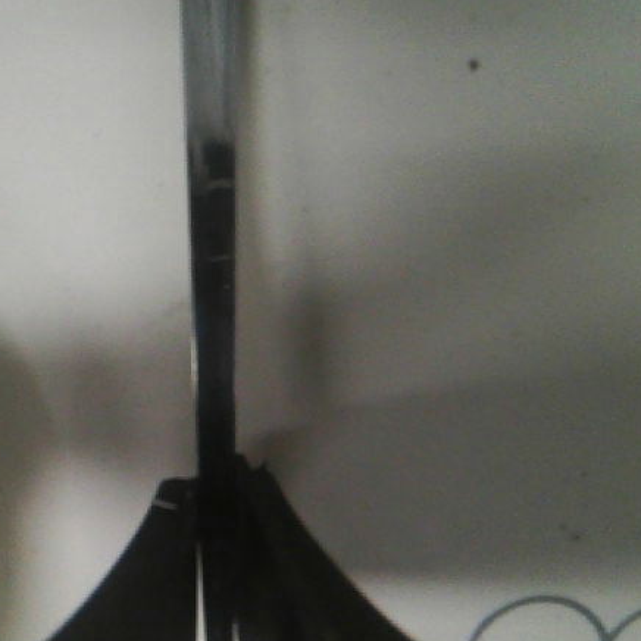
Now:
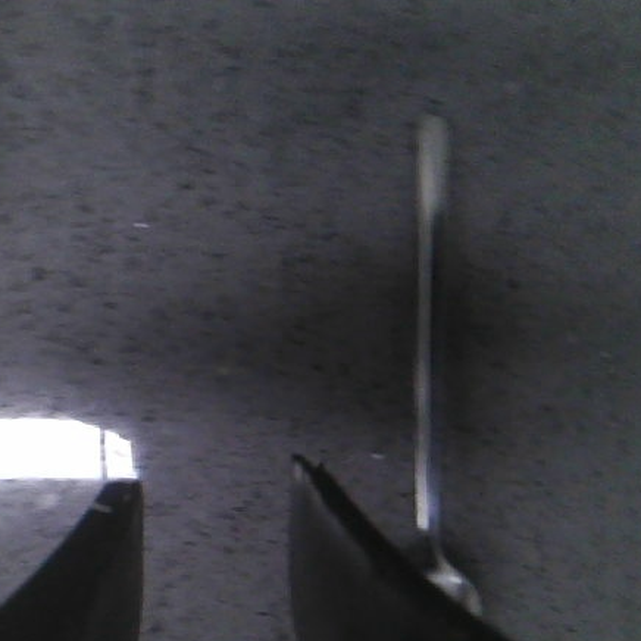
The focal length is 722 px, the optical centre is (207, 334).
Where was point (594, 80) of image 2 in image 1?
out of view
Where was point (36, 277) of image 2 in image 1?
out of view
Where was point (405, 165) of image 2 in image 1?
out of view
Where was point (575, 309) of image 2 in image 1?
out of view
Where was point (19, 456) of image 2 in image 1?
out of view
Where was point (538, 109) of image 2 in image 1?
out of view
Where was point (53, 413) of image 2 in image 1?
out of view
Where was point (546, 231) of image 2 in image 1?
out of view
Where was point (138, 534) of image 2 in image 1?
on the gripper
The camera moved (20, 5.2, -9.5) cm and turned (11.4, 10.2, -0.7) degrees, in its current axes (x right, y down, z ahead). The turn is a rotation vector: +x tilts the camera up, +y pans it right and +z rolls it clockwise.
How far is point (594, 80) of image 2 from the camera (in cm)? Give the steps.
In image 1: out of view, so can't triangulate
Depth ≈ 23.3 cm
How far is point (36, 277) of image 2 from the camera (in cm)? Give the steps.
In image 1: out of view, so can't triangulate
Depth ≈ 22.7 cm
